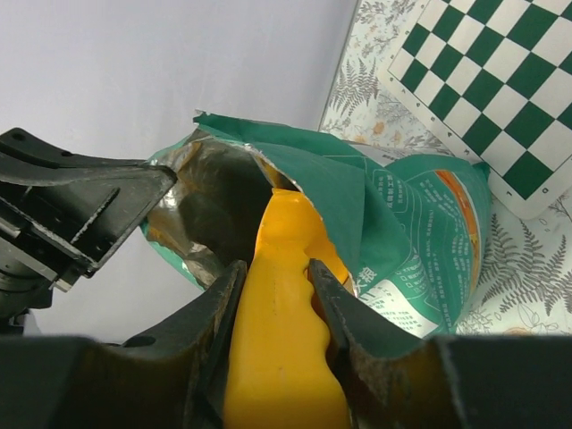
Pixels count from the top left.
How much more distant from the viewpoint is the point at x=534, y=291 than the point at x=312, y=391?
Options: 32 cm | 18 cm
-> 32 cm
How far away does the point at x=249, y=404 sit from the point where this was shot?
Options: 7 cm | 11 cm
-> 7 cm
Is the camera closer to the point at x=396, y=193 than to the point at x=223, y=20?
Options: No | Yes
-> Yes
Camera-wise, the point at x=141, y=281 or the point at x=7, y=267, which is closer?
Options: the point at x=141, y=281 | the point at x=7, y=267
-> the point at x=7, y=267
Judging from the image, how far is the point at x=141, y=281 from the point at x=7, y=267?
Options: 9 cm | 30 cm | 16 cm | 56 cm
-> 56 cm
